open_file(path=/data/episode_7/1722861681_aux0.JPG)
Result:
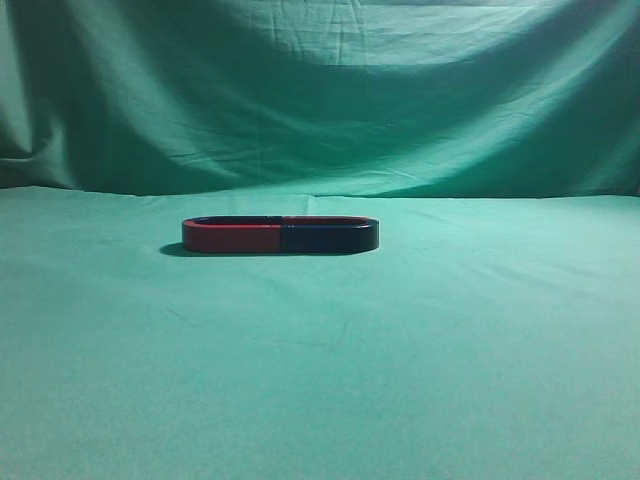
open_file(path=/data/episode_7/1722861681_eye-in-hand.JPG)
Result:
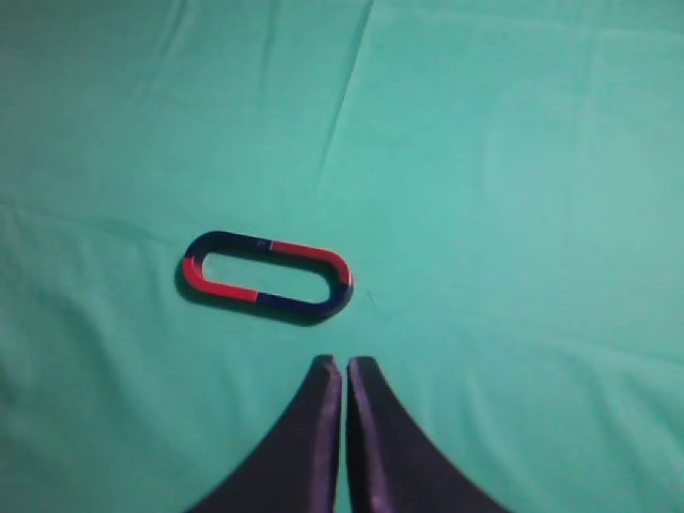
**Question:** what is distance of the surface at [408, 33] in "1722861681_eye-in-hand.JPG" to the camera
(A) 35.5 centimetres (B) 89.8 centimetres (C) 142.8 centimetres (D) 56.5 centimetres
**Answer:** D

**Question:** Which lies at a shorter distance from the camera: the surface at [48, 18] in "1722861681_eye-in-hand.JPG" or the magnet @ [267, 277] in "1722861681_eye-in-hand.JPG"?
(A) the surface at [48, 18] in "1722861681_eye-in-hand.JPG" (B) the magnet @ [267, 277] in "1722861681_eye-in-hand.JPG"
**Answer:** B

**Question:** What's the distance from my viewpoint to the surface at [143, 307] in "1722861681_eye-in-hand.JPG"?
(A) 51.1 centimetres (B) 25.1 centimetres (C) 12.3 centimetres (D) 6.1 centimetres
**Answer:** A

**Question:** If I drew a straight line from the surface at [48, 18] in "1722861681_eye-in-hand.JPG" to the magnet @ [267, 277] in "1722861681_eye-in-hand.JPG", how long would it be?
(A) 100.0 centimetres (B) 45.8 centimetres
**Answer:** B

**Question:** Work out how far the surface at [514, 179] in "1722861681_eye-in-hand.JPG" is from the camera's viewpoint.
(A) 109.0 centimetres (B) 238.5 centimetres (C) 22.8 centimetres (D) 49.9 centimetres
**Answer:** D

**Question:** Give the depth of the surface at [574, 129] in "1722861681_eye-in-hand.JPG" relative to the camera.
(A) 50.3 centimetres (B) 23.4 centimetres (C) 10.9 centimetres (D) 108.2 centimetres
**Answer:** A

